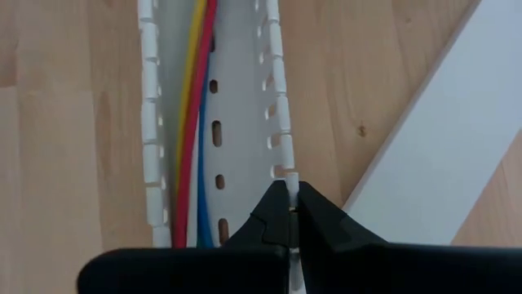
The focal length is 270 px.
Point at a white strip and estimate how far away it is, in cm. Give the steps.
Pixel: (412, 200)
Edge pixels: (418, 98), (503, 153)
Apparent span = sqrt((503 - 418)^2 + (153 - 98)^2) = 101 px
Real span: about 5.5 cm
Distance = focal length * real span / apparent span = 270 * 5.5 / 101 = 14.7 cm
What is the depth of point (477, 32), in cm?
14.9
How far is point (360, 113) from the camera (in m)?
0.148
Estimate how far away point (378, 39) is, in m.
0.152
